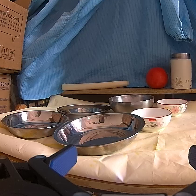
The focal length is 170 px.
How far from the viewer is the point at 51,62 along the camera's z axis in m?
0.55

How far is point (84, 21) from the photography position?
0.54 m

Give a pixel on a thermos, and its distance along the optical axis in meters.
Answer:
[180,71], 0.460 meters

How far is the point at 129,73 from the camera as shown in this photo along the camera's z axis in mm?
604

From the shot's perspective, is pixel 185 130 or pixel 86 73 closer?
pixel 185 130

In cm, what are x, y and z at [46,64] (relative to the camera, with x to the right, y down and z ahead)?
(-16.8, -10.5, 53.6)

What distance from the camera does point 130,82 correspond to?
0.60 m

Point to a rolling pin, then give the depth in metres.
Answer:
(95, 85), 0.588 metres

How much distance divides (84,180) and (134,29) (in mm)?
519

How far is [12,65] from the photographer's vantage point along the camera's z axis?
0.43 metres

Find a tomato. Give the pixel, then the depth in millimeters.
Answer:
(156, 78), 503 millimeters

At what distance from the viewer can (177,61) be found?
0.46 meters

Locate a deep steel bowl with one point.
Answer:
[132,102]

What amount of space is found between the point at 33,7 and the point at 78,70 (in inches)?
11.24

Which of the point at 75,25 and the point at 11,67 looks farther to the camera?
the point at 75,25

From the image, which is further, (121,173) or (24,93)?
(24,93)

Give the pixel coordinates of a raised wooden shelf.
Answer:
(154, 90)

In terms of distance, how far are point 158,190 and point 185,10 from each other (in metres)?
0.52

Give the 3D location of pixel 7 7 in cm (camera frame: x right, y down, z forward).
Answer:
(-26.2, -24.3, 38.4)

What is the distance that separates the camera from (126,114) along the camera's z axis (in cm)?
33.8

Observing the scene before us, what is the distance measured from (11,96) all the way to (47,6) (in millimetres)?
295

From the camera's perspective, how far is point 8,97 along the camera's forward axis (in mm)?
473
